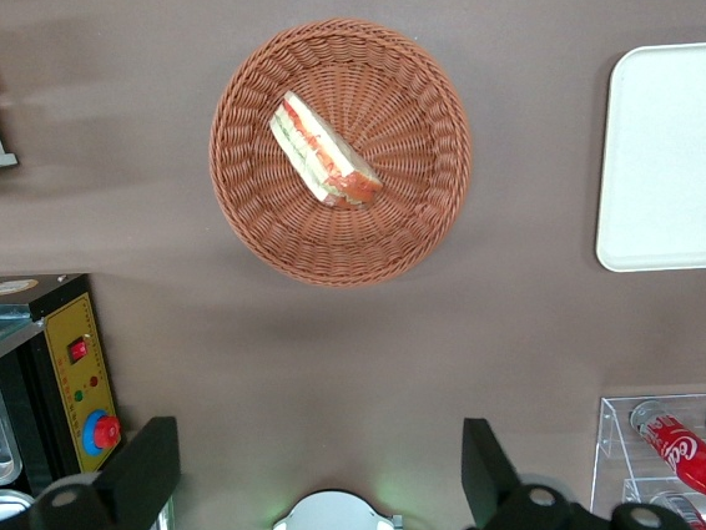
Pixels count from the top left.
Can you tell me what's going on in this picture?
A robot gripper hovers over a grey-brown surface with a sandwich in a round wicker basket, a white tray, a black and yellow machine, and a clear container holding bottles.
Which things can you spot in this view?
Basket, sandwich, white tray, yellow-and-black machine, clear bin, red bottle, gripper
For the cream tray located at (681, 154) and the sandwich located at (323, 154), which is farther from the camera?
The cream tray
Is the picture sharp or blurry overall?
Mostly sharp, with soft shadows
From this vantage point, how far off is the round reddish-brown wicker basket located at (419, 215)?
58.7 cm
